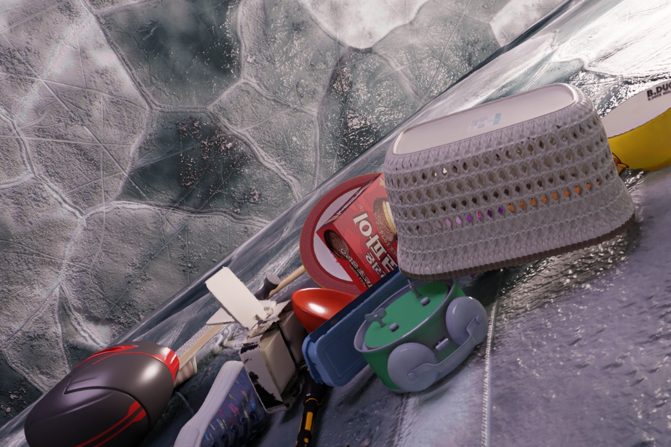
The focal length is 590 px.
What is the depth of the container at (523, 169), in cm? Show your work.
Edge pixels: (392, 215), (612, 153)
Real size ≈ 23.5 cm
Apparent size = √((612 - 392)² + (215 - 153)²) = 229 px
Depth = focal length × real size / apparent size = 590 × 23.5 / 229 = 60.5 cm
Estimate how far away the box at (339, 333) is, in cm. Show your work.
Edge pixels: (305, 362), (407, 281)
Real size ≈ 15.1 cm
Apparent size = √((407 - 305)² + (362 - 281)²) = 130 px
Depth = focal length × real size / apparent size = 590 × 15.1 / 130 = 68.5 cm
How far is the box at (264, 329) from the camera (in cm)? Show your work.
Edge pixels: (211, 276), (295, 401)
Real size ≈ 19.3 cm
Apparent size = √((295 - 211)² + (401 - 276)²) = 151 px
Depth = focal length × real size / apparent size = 590 × 19.3 / 151 = 75.4 cm
